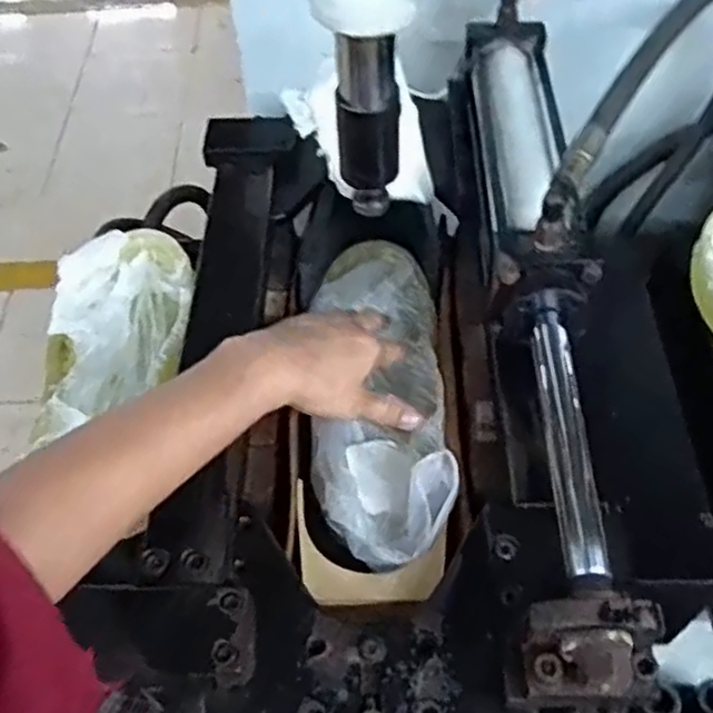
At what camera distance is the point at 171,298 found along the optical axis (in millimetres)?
676

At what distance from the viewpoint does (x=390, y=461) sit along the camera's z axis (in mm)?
604

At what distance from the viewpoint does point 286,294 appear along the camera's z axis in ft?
2.169

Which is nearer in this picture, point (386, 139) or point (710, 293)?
point (386, 139)

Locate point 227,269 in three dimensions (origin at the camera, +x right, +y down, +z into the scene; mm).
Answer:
(-102, -67, 607)

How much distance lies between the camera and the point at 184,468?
1.432 ft

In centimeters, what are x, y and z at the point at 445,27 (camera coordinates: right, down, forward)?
(8.8, -32.2, 76.3)

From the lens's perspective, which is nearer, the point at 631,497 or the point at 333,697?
the point at 333,697

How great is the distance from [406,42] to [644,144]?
12.93 inches

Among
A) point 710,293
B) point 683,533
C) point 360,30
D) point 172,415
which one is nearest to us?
point 360,30

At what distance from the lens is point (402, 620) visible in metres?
0.449

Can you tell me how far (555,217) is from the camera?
49.3cm

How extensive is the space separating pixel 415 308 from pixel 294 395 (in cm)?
23.9

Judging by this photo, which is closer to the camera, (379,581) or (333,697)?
(333,697)

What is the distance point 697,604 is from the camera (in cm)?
56.0

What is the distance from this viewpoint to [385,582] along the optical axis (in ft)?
1.630

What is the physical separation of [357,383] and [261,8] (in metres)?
0.453

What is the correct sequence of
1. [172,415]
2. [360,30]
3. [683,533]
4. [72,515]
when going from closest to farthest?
[360,30] → [72,515] → [172,415] → [683,533]

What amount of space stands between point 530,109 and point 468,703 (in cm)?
46.0

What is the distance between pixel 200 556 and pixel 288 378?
0.123 m

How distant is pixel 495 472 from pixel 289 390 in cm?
16.8

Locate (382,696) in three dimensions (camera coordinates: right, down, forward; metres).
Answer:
(0.014, 0.195, 0.421)

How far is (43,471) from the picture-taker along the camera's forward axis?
39.0 centimetres
